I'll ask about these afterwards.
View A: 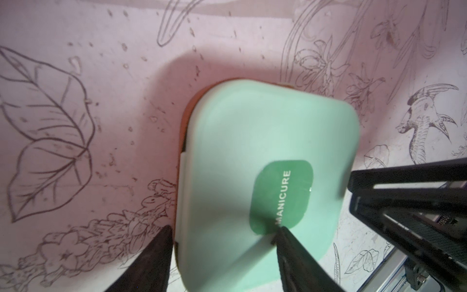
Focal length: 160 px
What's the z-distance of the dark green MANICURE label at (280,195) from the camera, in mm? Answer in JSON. {"value_mm": 86}
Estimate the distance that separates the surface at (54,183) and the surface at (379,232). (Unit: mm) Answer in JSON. {"value_mm": 169}
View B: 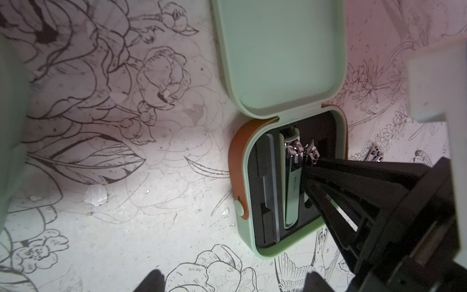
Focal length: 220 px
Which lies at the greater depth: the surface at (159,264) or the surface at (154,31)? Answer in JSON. {"value": "surface at (159,264)"}
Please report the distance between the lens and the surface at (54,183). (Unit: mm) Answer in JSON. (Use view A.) {"value_mm": 71}
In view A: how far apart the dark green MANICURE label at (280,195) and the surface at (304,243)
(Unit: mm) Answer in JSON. {"value_mm": 45}
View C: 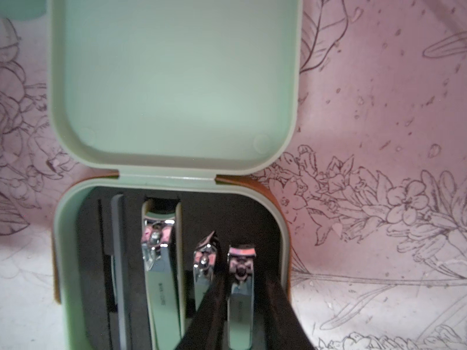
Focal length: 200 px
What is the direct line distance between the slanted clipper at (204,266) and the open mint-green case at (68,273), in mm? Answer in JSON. {"value_mm": 68}
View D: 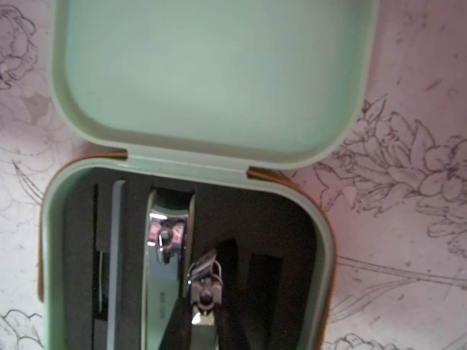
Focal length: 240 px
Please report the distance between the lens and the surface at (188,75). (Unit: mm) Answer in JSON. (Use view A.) {"value_mm": 82}
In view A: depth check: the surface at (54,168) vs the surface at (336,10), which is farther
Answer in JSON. {"value": "surface at (336,10)"}
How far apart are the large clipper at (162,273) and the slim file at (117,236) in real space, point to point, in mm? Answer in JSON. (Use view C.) {"value_mm": 28}
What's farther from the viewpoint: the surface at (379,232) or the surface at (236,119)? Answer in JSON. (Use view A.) {"value": "surface at (379,232)"}
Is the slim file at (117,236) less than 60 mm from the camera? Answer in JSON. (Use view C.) {"value": false}
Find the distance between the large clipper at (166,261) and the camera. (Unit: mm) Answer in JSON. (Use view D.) {"value_mm": 92}
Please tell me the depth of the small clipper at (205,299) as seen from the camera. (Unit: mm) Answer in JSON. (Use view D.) {"value_mm": 93}
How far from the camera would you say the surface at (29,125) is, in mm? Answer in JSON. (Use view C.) {"value_mm": 109}
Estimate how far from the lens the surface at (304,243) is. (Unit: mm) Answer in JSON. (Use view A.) {"value_mm": 105}
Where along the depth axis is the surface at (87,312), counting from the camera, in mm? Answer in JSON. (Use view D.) {"value_mm": 98}
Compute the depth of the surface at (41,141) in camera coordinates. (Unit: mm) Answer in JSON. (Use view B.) {"value_mm": 108}
